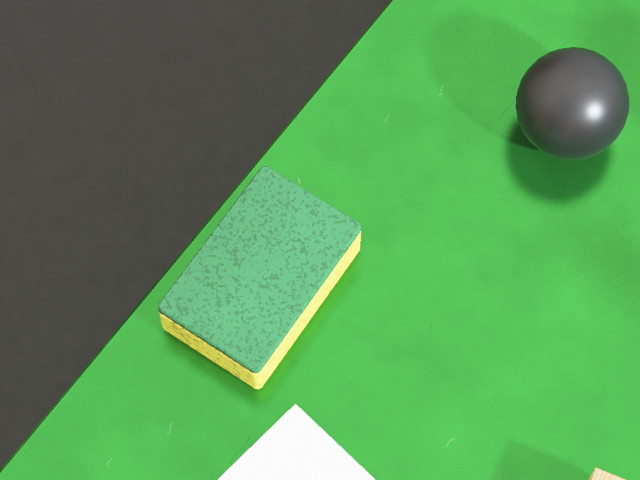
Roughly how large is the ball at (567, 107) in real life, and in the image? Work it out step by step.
True size ≈ 6.5 cm
Endpoints: (532, 143), (612, 63)
Size in the image = √((612 - 532)² + (143 - 63)²) = 113 px
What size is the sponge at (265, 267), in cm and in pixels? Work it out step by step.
True size ≈ 11.2 cm
Endpoints: (203, 354), (316, 197)
Size in the image = √((316 - 203)² + (354 - 197)²) = 193 px
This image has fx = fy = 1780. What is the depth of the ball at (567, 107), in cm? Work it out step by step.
Distance from the camera = focal length × true size / size in the image = 1780 × 6.5 / 113 = 102.4 cm
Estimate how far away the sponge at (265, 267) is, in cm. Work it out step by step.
Distance from the camera = focal length × true size / size in the image = 1780 × 11.2 / 193 = 103.3 cm
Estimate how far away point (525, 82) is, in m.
1.043
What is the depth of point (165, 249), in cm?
181.8
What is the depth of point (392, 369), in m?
1.028
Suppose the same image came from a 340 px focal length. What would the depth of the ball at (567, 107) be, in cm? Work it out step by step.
Distance from the camera = focal length × true size / size in the image = 340 × 6.5 / 113 = 19.6 cm
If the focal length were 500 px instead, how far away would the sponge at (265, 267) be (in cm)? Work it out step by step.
Distance from the camera = focal length × true size / size in the image = 500 × 11.2 / 193 = 29.0 cm
